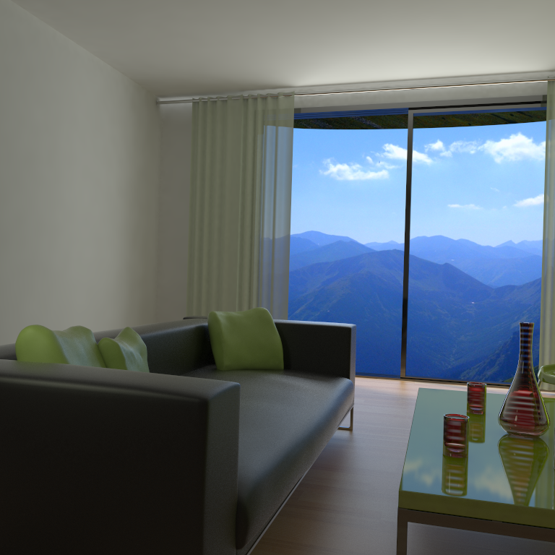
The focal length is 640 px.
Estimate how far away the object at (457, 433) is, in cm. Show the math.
Opposite edges: (456, 413), (455, 457)
Actual size ≈ 13.6 cm
Size in the image = √((456 - 455)² + (457 - 413)²) = 44 px
Depth = focal length · actual size / size in the image = 640 · 13.6 / 44 = 197.8 cm
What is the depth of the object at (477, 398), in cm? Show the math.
Opposite edges: (476, 382), (476, 414)
Actual size ≈ 13.5 cm
Size in the image = 414 - 382 = 32 px
Depth = focal length · actual size / size in the image = 640 · 13.5 / 32 = 270.0 cm
